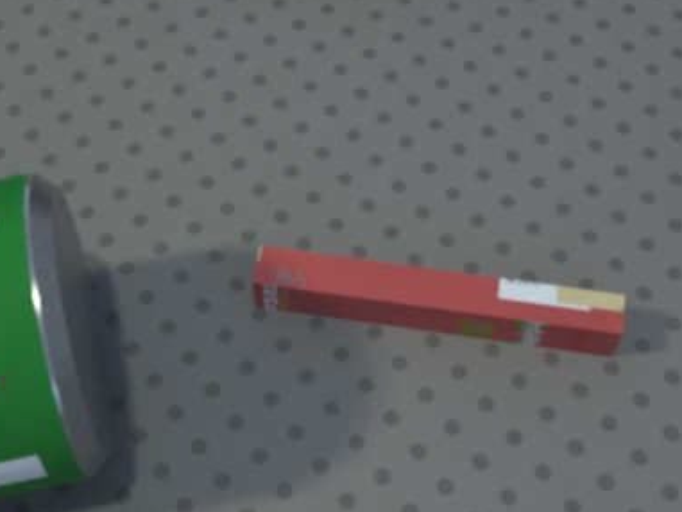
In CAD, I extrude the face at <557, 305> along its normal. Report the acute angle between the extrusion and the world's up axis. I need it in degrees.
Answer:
0
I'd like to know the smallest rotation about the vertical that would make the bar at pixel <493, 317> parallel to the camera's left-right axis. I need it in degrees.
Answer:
9
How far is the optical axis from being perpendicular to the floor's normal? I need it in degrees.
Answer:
60
